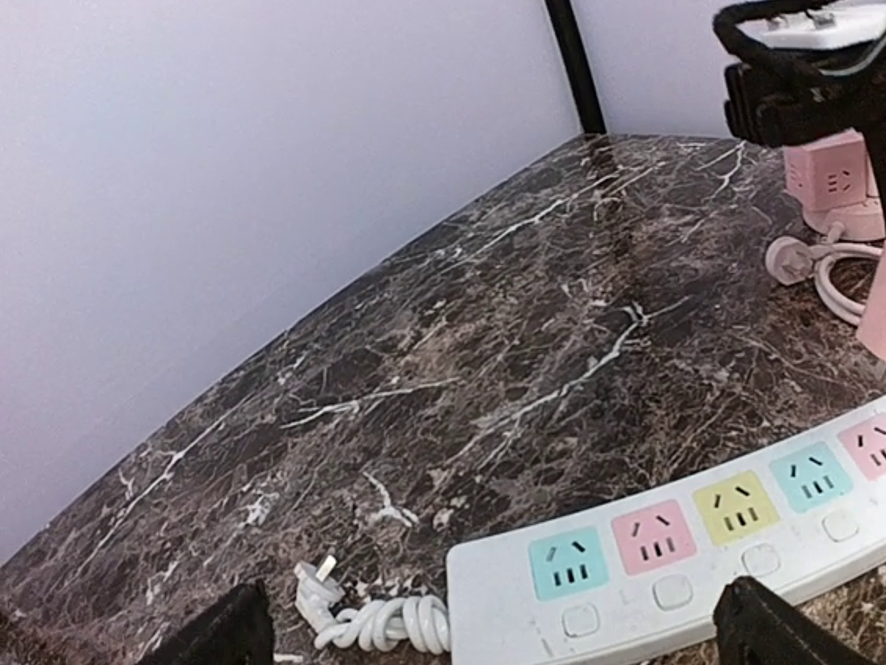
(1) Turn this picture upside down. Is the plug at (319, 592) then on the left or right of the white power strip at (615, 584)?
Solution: right
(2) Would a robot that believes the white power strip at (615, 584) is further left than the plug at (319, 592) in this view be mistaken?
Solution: yes
